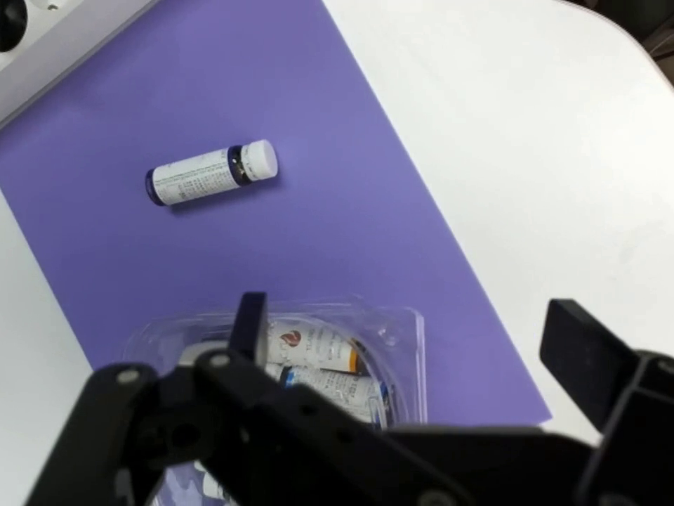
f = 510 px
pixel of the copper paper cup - not in view
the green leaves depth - not in the image
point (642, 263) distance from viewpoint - 273 millimeters
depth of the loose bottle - 294 millimeters
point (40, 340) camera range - 363 millimeters
